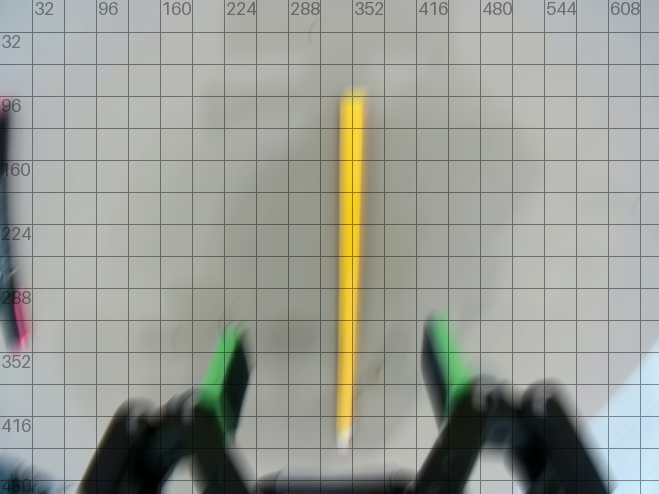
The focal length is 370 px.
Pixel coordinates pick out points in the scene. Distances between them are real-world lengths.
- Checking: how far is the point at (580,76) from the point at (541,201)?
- approx. 5.7 centimetres
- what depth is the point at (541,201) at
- approx. 14.1 centimetres
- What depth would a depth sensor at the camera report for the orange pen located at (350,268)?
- approx. 14.4 centimetres
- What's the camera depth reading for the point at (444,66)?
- approx. 11.4 centimetres
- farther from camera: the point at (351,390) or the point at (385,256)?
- the point at (351,390)
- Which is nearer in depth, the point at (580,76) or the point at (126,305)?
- the point at (580,76)
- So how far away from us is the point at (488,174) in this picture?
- approx. 13.4 centimetres
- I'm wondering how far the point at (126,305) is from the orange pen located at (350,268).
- approx. 10.1 centimetres
